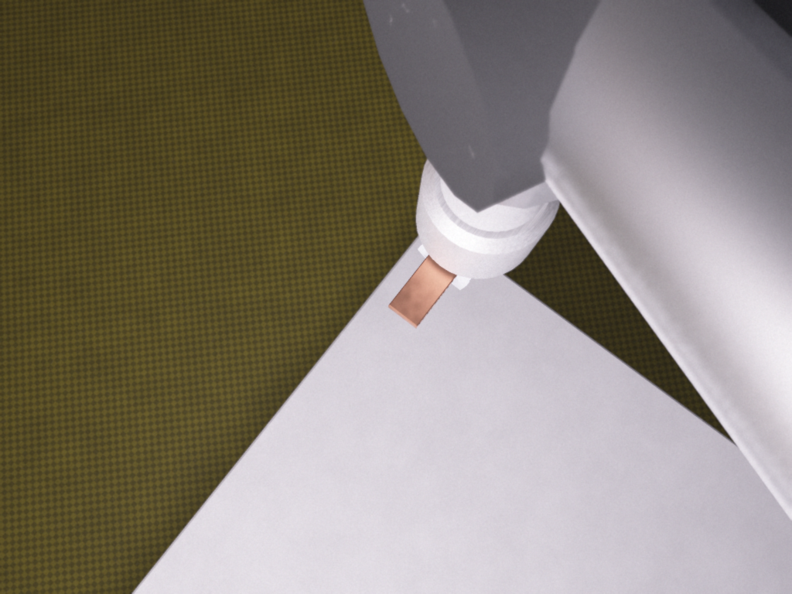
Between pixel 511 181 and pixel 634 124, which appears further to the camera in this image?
pixel 511 181

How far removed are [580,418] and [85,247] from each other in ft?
3.914

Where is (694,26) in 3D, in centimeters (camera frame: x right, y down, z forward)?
(5.5, -5.0, 14.5)

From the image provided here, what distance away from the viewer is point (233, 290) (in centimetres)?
158.6

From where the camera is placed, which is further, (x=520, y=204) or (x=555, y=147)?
(x=520, y=204)

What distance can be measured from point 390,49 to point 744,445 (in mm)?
126

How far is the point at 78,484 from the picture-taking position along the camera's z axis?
4.909 ft

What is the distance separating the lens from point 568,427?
2.460ft

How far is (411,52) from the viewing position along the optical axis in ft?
0.604

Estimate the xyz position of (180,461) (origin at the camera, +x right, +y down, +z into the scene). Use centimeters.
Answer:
(-41.4, 31.6, 150.9)

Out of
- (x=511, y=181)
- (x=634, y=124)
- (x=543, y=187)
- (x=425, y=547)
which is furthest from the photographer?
(x=425, y=547)

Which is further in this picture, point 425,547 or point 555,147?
point 425,547

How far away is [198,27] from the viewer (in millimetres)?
1716

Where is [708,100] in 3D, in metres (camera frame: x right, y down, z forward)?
(0.055, -0.034, 0.138)

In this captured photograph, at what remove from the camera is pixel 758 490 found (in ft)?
2.426

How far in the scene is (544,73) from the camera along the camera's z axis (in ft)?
0.505

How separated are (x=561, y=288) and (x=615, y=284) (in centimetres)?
11.1

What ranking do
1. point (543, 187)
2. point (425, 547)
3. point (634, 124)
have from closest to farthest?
point (634, 124)
point (543, 187)
point (425, 547)

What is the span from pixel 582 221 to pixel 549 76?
0.102ft

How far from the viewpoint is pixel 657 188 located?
0.464 feet

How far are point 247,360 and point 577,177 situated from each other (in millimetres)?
1442

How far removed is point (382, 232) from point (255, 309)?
0.991ft

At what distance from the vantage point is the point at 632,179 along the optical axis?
0.145 meters
